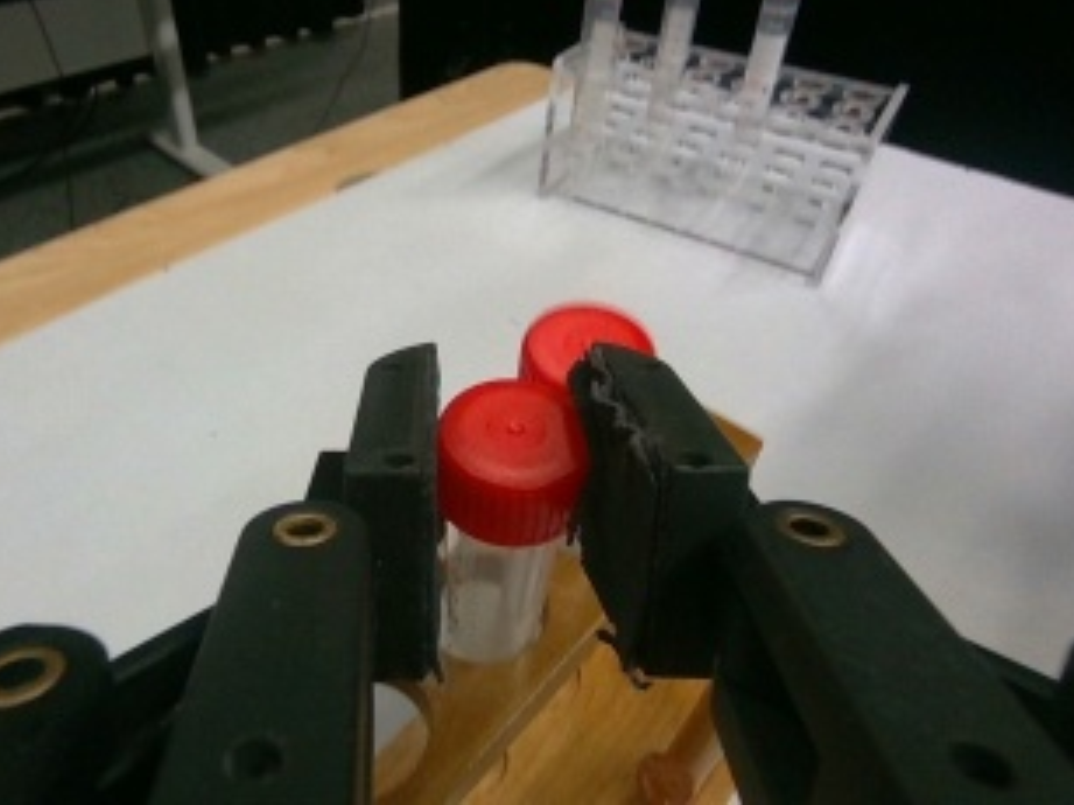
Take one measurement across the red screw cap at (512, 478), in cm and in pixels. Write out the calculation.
Real size ≈ 1.9 cm
Edges: (512, 383), (512, 544)
Size in the image = 544 - 383 = 161 px
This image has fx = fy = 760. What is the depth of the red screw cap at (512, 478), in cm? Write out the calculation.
Depth = focal length × real size / size in the image = 760 × 1.9 / 161 = 9.0 cm
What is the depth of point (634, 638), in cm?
7.9
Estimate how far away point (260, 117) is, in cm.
198.4
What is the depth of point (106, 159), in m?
1.77
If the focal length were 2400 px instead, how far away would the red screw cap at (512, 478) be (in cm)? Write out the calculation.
Depth = focal length × real size / size in the image = 2400 × 1.9 / 161 = 28.3 cm
